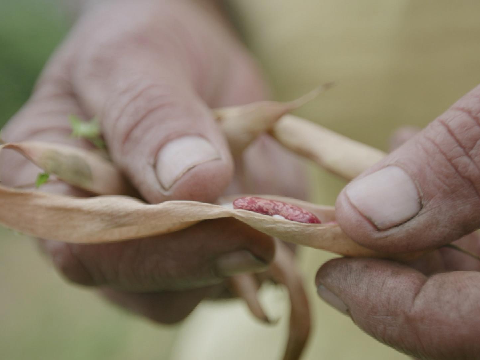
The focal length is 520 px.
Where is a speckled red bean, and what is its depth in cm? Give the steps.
Location: (275, 209)
Opposite edges: (234, 200), (320, 220)
Size in the image = √((320 - 234)² + (220 - 200)²) = 88 px
Physical size ≈ 1.7 cm
Distance from the camera = focal length × physical size / size in the image = 520 × 1.7 / 88 = 10.0 cm
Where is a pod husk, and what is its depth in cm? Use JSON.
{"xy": [72, 166], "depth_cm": 11.0}
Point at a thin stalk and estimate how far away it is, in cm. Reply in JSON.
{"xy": [471, 255], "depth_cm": 11.3}
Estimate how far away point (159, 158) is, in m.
0.114
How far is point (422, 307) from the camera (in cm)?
9.2
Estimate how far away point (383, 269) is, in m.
0.100
